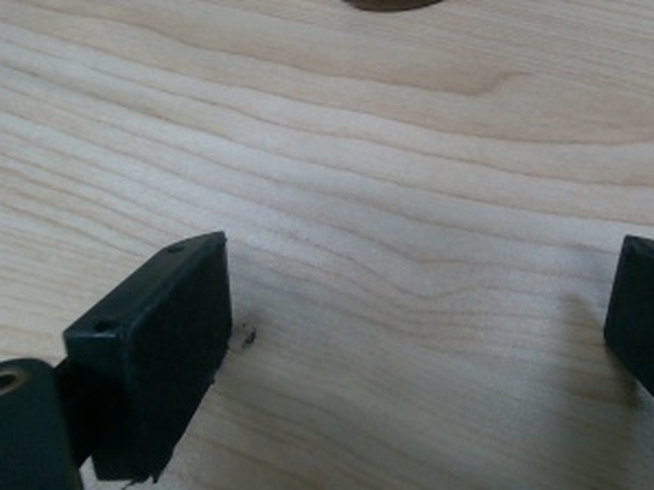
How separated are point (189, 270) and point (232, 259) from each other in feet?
0.119

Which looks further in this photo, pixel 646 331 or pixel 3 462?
pixel 646 331

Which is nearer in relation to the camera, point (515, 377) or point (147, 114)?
point (515, 377)

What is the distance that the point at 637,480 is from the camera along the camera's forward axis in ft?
0.272

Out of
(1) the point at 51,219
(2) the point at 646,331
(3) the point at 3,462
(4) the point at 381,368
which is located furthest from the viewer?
(1) the point at 51,219

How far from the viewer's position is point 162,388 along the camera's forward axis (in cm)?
6.9

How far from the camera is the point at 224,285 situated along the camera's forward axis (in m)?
0.089

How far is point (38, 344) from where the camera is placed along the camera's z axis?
107 mm

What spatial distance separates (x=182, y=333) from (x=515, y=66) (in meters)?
0.116

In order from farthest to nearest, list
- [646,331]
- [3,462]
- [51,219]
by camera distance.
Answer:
[51,219] > [646,331] > [3,462]

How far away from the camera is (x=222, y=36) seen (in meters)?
0.148

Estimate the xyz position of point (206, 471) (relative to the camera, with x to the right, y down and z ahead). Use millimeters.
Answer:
(-22, 43, 92)

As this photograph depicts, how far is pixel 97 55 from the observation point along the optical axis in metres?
0.149

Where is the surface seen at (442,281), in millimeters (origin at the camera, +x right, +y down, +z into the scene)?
(26, 8, 105)

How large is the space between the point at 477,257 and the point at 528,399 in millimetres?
32

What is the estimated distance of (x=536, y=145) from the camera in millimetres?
120

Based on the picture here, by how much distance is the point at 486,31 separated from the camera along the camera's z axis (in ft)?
0.460

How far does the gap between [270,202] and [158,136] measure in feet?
0.126

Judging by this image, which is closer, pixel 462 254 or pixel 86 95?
pixel 462 254

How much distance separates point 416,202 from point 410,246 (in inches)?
0.48

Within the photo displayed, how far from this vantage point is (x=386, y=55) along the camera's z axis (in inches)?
5.46

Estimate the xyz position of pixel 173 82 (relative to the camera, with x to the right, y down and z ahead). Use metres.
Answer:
(-0.044, -0.047, 0.141)
